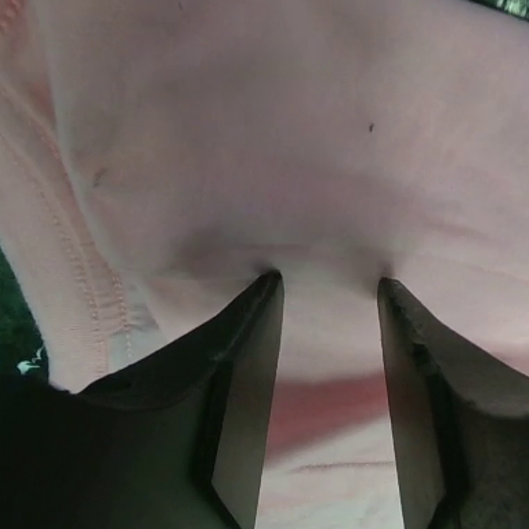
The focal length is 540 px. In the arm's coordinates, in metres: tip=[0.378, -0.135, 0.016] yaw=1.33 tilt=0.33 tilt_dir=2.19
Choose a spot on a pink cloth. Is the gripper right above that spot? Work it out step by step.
Pink cloth: pixel (184, 102)
Going straight down, the gripper lands at: (324, 276)
Offset right in the picture ≈ -0.030 m
Offset up in the picture ≈ 0.055 m
Picture right, in the arm's axes = (cos(yaw), sin(yaw)) = (cos(1.33), sin(1.33)) = (0.238, 0.971)
Picture up, in the arm's axes = (-sin(yaw), cos(yaw)) = (-0.971, 0.238)
Move = offset right · picture right + offset up · picture up = -0.030 · (0.238, 0.971) + 0.055 · (-0.971, 0.238) = (-0.061, -0.016) m
Goal = tip + move = (0.378, -0.135) + (-0.061, -0.016) = (0.317, -0.151) m
Distance to move = √((-0.061)² + (-0.016)²) = 0.063 m
Lined up (within 0.02 m)? 0.063 ≥ 0.02, so no
